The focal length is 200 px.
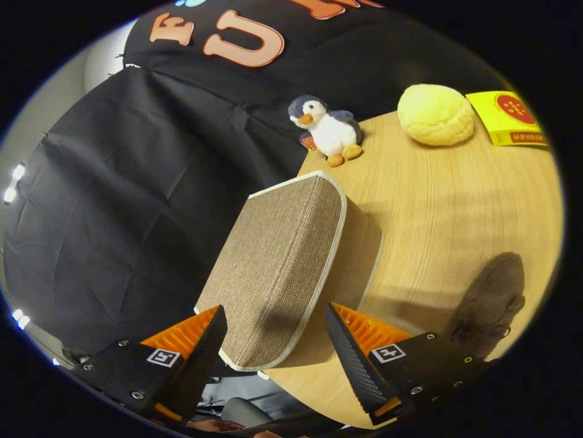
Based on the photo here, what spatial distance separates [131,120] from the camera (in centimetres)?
61.0

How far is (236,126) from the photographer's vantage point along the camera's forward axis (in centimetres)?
83.2

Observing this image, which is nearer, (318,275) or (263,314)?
(263,314)

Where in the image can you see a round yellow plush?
(435,114)

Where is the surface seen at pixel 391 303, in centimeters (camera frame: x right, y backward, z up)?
(15.0, -24.2, -13.9)

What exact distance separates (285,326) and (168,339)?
131 mm

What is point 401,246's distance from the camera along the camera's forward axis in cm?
28.5

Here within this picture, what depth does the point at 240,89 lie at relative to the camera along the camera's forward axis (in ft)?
2.29

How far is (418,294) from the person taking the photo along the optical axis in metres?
0.22

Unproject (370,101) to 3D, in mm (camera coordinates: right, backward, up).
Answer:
(279, -531, 458)

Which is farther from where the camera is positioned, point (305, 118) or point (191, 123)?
point (191, 123)

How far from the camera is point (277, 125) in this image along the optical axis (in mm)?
855

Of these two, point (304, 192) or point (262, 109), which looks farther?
point (262, 109)

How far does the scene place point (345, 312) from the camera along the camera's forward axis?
124mm

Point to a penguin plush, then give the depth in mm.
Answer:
[328,129], 462 mm

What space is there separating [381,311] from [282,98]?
2.989 feet

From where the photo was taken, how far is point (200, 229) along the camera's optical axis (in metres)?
0.80

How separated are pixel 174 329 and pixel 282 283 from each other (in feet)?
0.38

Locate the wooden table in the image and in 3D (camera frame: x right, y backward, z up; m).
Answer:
[439, 200], at (0.248, -0.266, 0.038)

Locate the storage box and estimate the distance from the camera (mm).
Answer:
(279,267), 195 mm

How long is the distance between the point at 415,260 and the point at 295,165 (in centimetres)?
84.7

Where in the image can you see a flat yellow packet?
[506,117]
